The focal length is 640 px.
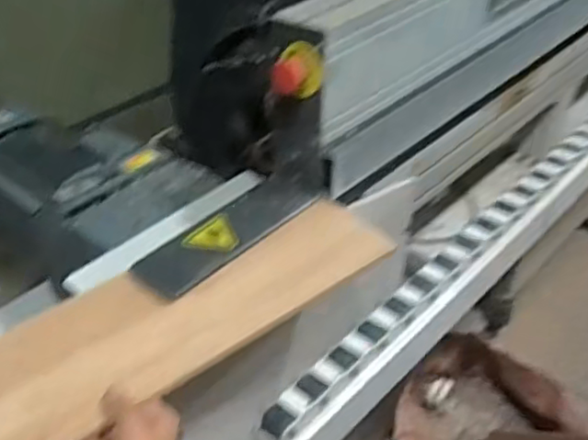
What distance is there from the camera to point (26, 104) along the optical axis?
2.58 metres

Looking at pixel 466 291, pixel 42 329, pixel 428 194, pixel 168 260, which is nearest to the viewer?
pixel 42 329

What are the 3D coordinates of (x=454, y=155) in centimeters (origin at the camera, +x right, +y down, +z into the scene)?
(26.5, -10.6, 111.2)

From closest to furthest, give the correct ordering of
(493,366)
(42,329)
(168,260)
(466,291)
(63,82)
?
(42,329), (168,260), (466,291), (493,366), (63,82)

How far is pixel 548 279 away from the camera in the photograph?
2308 mm

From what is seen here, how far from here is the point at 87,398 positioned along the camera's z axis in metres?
0.60

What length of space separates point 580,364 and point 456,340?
3.133ft

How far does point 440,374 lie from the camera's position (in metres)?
1.33

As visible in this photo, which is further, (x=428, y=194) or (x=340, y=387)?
(x=428, y=194)

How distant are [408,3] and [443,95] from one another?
214mm

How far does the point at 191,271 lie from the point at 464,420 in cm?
82.3

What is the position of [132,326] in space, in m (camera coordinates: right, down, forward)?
(-0.175, 0.116, 0.670)

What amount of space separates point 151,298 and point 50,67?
211.9 cm

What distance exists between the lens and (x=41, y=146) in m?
1.15

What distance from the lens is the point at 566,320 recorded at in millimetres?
2155

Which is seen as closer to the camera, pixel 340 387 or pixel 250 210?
pixel 340 387

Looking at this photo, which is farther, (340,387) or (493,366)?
(493,366)

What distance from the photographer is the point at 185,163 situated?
3.243ft

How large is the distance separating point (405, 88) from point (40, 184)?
67.6 cm

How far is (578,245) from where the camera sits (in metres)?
2.38

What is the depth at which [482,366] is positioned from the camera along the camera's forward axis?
1.30m

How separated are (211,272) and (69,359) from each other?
0.624ft

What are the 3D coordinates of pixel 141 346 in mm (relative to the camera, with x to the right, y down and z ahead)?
(-161, 134, 651)
